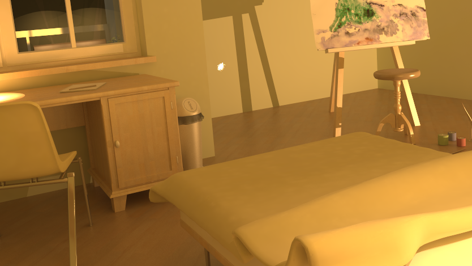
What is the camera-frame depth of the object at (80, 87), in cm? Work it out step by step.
Opposite edges: (62, 89), (102, 85)
Actual span across the view: about 24.5 cm
Span in the image = sqrt((102 - 62)^2 + (89 - 85)^2) = 40 px
Focal length: about 500 px
Distance from the camera = focal length * actual span / span in the image = 500 * 24.5 / 40 = 306.2 cm
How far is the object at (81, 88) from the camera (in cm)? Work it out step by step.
Opposite edges: (69, 90), (96, 86)
Actual span across the view: about 16.5 cm
Span in the image = sqrt((96 - 69)^2 + (90 - 86)^2) = 27 px
Distance from the camera = focal length * actual span / span in the image = 500 * 16.5 / 27 = 305.6 cm
